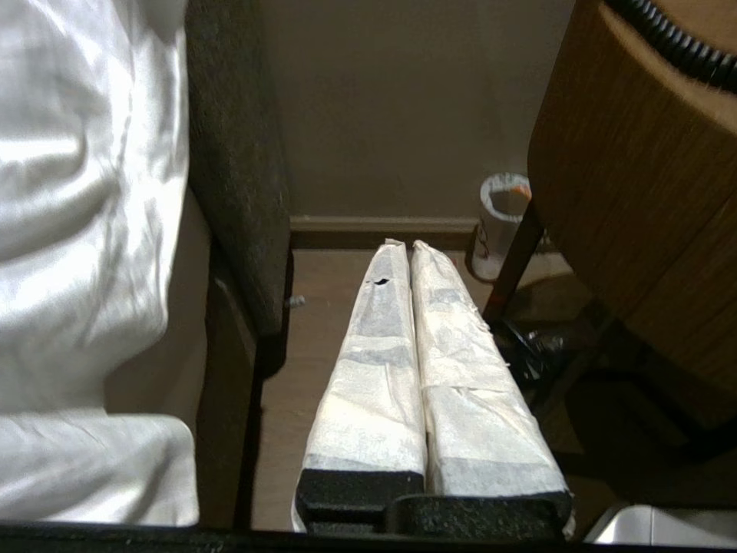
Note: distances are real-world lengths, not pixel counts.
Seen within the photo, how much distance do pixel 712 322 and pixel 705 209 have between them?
0.259ft

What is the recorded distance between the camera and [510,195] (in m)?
0.811

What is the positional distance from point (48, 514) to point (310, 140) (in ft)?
2.095

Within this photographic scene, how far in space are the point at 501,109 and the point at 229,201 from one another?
441 millimetres

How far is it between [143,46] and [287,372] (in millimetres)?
612

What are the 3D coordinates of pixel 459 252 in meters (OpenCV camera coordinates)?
(0.181, -0.047, 0.990)

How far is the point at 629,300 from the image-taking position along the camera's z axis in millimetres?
349

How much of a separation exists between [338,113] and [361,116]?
34 mm

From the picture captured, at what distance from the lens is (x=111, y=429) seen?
0.709ft

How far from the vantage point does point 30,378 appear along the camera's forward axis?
0.206 metres

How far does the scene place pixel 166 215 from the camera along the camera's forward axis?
298 millimetres

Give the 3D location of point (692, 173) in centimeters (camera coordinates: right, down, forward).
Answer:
(17.4, -5.5, 26.9)

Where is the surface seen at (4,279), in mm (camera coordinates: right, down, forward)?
(-153, 1, 206)

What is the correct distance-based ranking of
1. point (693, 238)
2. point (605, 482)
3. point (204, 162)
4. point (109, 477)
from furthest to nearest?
point (605, 482) > point (204, 162) > point (693, 238) > point (109, 477)

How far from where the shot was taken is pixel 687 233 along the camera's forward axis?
28.7 centimetres

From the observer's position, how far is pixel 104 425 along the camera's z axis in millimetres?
217

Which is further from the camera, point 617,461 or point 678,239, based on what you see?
point 617,461

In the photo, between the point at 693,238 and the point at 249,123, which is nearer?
the point at 693,238

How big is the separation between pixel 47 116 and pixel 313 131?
20.33 inches

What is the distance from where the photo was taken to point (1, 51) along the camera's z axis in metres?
0.232

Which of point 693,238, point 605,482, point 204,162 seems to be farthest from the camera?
point 605,482

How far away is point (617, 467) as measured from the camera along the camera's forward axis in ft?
2.385

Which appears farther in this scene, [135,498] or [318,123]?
[318,123]
